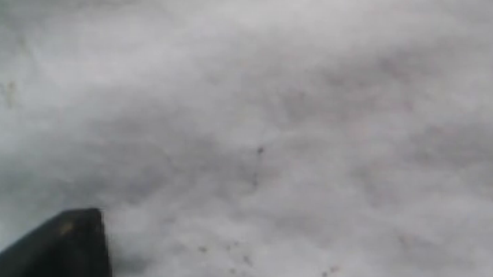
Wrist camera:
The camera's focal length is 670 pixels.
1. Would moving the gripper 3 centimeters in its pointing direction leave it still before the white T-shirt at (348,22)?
nope
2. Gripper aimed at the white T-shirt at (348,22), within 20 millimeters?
nope
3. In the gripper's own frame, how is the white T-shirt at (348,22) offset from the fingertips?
left: 0.1 centimeters, up: 3.8 centimeters and forward: 1.4 centimeters
